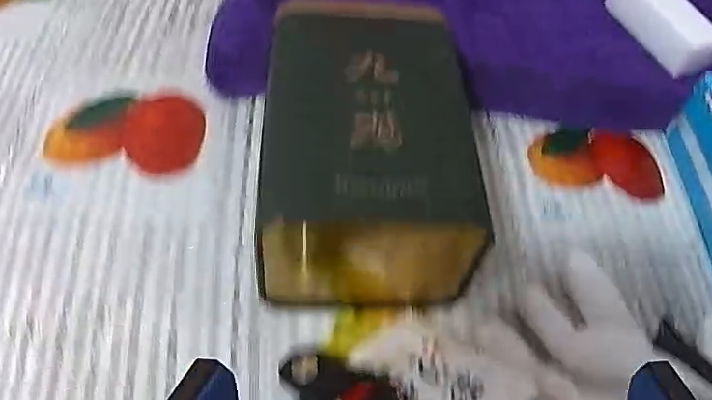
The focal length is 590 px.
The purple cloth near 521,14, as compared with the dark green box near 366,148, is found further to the right in the image.
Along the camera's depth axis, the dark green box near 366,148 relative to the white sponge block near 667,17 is closer.
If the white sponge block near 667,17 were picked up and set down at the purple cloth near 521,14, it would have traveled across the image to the left.
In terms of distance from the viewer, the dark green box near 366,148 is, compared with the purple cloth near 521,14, closer.
